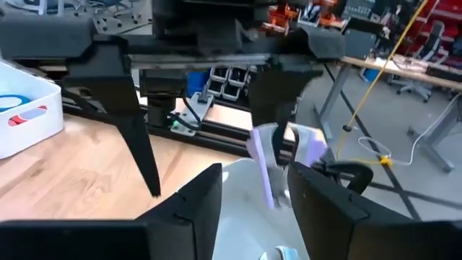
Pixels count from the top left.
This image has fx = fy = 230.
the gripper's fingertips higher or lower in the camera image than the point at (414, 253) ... higher
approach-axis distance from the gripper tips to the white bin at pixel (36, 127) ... 10.6 inches
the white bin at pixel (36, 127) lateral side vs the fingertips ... left
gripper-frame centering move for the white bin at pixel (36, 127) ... left 13.3 inches; down 2.9 inches
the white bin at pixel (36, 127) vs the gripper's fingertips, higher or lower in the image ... higher
